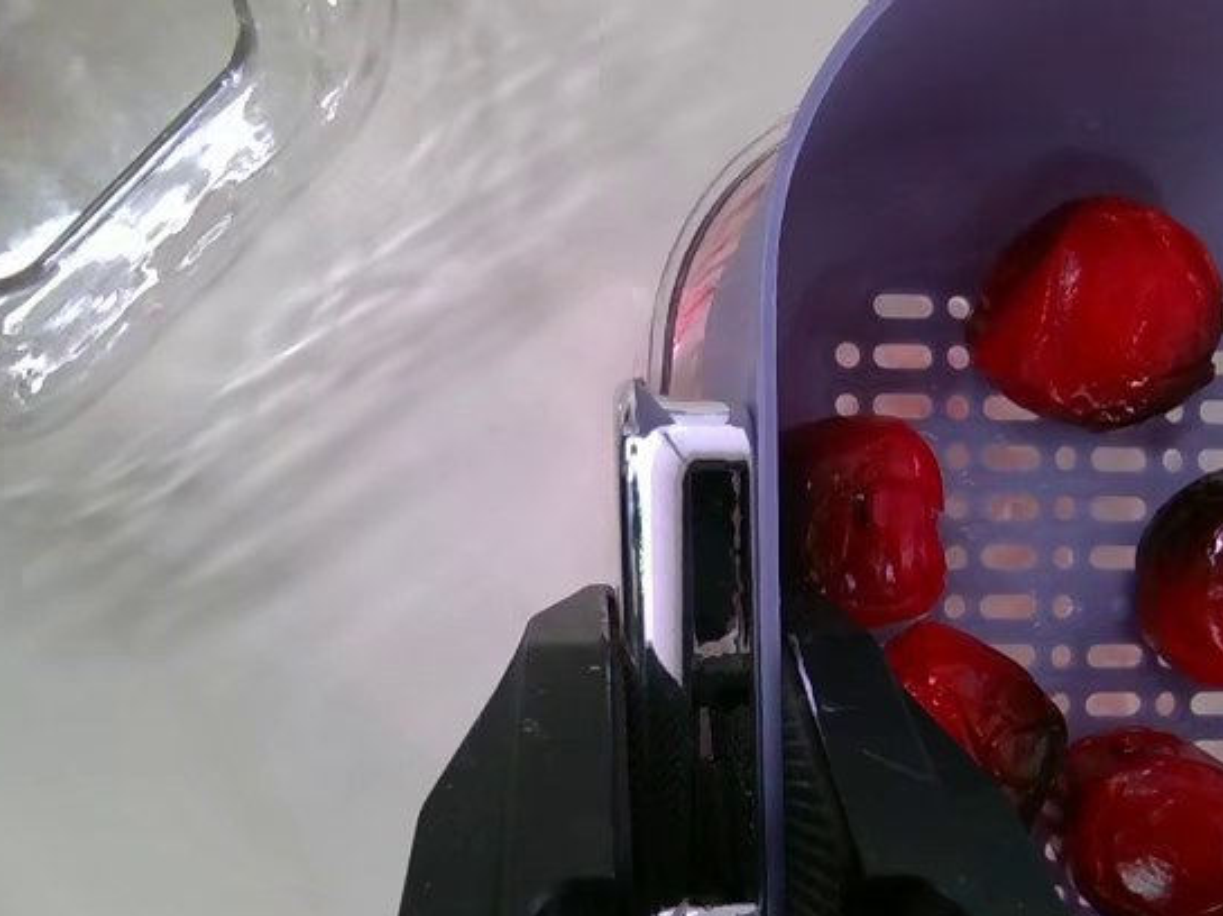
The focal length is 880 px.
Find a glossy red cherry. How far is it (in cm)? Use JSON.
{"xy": [1098, 324], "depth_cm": 12.0}
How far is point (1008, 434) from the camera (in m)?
0.14
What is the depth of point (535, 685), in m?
0.07
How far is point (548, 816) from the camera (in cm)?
6.0
